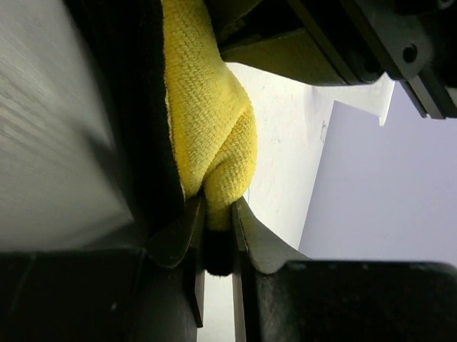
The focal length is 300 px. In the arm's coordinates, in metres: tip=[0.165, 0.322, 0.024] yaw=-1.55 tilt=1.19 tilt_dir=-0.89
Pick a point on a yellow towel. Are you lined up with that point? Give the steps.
Yellow towel: at (211, 116)
Where the gripper would land if lowered straight down: (184, 194)
Gap right in the picture: about -0.020 m (measured in the arm's xy plane; from this camera angle, the point appears right of the landing spot)
Gap up in the picture: about 0.045 m
Picture right, in the arm's axes = (cos(yaw), sin(yaw)) = (cos(-1.55), sin(-1.55)) = (0.021, -1.000)
Picture up, in the arm's axes = (-sin(yaw), cos(yaw)) = (1.000, 0.021)
Move = gap right * picture right + gap up * picture up = -0.020 * (0.021, -1.000) + 0.045 * (1.000, 0.021) = (0.045, 0.021) m
Target = tip + move = (0.165, 0.322) + (0.045, 0.021) = (0.210, 0.343) m
Length of the move = sqrt(0.045^2 + 0.021^2) = 0.050 m
Lined up (within 0.02 m)? 0.050 >= 0.02, so no
